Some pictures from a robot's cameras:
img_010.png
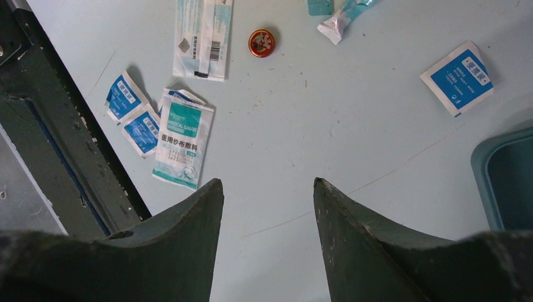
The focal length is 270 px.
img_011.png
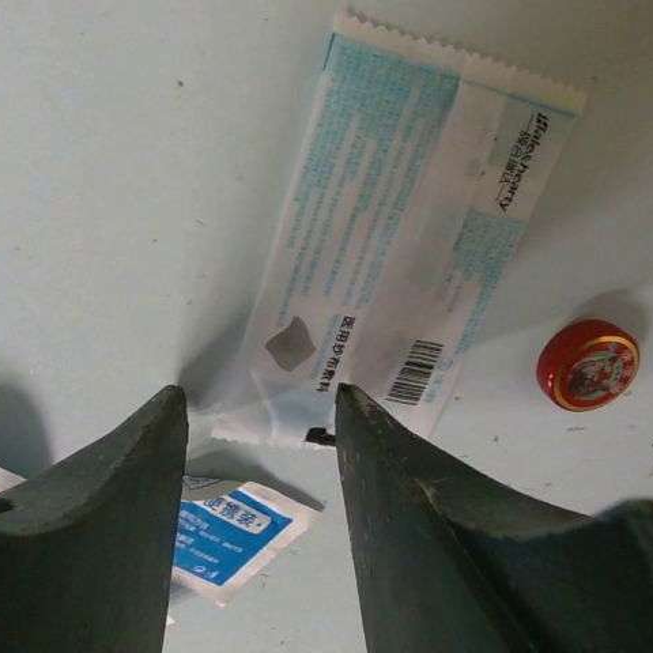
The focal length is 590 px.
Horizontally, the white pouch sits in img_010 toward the left.
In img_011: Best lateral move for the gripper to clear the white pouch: left.
